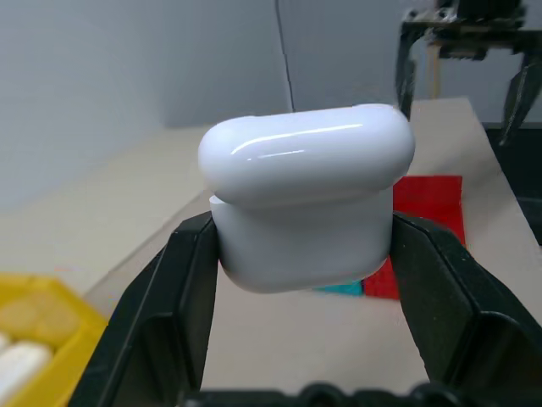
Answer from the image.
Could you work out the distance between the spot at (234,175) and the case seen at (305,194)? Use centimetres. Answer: 1.6 centimetres
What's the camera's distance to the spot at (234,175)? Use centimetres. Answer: 7.1 centimetres
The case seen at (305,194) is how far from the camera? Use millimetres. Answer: 75 millimetres
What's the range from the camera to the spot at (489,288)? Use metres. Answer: 0.062 metres
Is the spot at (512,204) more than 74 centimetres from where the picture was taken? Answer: No
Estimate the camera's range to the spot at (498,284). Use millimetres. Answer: 63 millimetres
